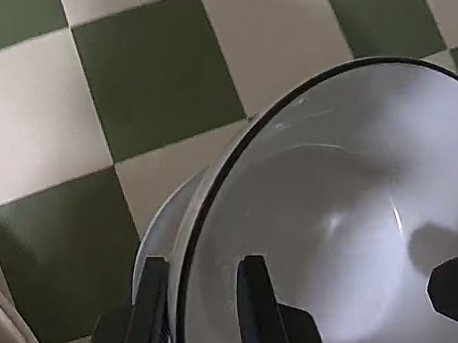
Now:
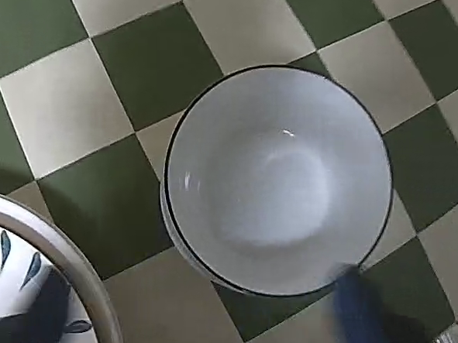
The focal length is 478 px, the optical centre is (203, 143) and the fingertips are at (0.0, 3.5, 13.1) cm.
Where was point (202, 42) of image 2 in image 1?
[217, 51]
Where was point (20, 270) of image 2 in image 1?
out of view
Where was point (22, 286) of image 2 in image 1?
out of view
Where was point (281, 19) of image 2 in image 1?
[323, 32]
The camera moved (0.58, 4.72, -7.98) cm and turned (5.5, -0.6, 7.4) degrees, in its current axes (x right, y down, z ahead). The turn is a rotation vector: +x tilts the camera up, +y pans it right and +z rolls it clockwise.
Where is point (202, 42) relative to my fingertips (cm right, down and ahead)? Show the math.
Match in image 1: (217, 51)
Lens distortion: small
With the camera's turn undone = (217, 51) rotated by (-5.5, 0.6, -7.4) degrees = (213, 96)
Shift in y = 96 - 42 = 54 px
Pixels from centre = 96 - 143 = -47 px
Depth = (focal length * move down - pixels from centre * move ahead) / shift = (478 * 4.72 - (-47) * (-7.98)) / 54 = (2256.16 - 375.06) / 54 = 1881.1 / 54 = 34.8 cm
Right of the camera = (x - centre x) * depth / focal length = (202 - 203) * 34.8 / 478 = -0.1 cm
Down from the camera = (y - centre y) * depth / focal length = (42 - 143) * 34.8 / 478 = -7.4 cm
Offset = (right, down, depth) - fingertips = (-0.1, -7.4, 34.8) - (0.0, 3.5, 13.1) = (-0.1, -10.9, 21.7) cm
Between the fingers? no
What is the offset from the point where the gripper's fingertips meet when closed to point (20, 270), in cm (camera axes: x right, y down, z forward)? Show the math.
Match in image 1: out of view, so can't triangulate
Estimated depth ≈ 26.2 cm
Right of the camera ≈ -10.9 cm
Down from the camera ≈ 7.5 cm
Offset = (right, down, depth) - fingertips = (-10.9, 7.5, 26.2) - (0.0, 3.5, 13.1) = (-10.9, 4.0, 13.1) cm
Between the fingers? no
